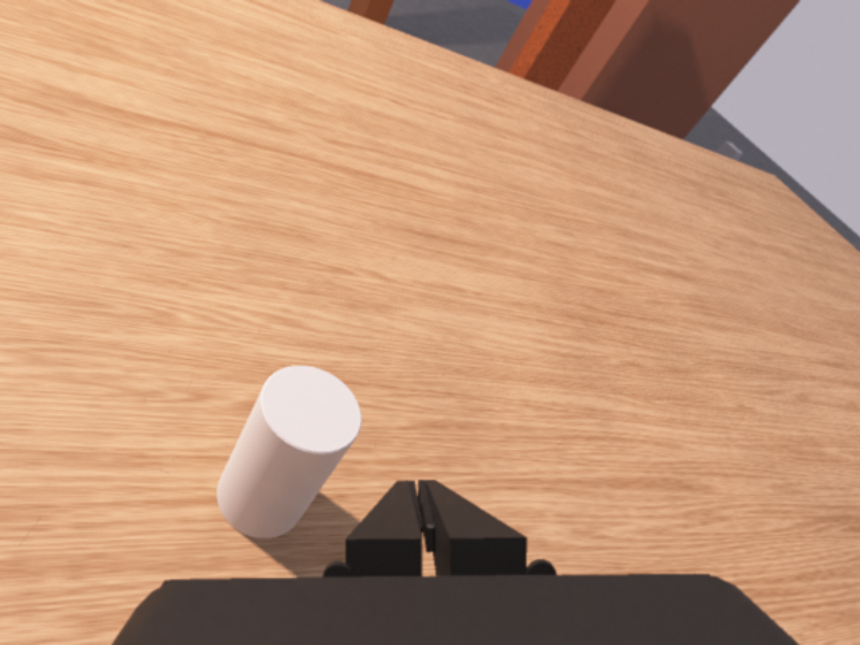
Sighting down the gripper, is the cylinder within 2 cm of that line?
(1) No
(2) Yes
Answer: 1
How far ahead of the fingertips, along the approach axis, is the cylinder?
(1) 13.2 cm
(2) 3.2 cm
(3) 8.2 cm
(4) 5.1 cm
Answer: 2
Right or left: which way to slide the gripper toward the spot at pixel (34, 238)?
(1) left
(2) right
Answer: 1
Along the gripper's axis, how far is the spot at pixel (34, 238) ahead of the jaws?
(1) 13.4 cm
(2) 5.7 cm
(3) 8.8 cm
Answer: 1
If the gripper moves 50 cm in the direction it points, is it still short of the spot at pixel (128, 35), or not?
(1) No
(2) Yes
Answer: 1
Relative to where the hand is now, is the spot at pixel (128, 35) left or right?
(1) right
(2) left
Answer: 2
In the wrist camera's image, what's the vertical gap between the spot at pixel (128, 35) and the gripper's pointing direction?
(1) down: 22.8 cm
(2) up: 22.8 cm
Answer: 2
